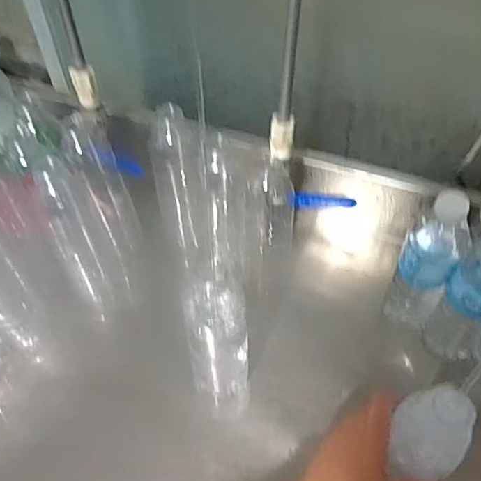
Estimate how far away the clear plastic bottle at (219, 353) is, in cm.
50.8
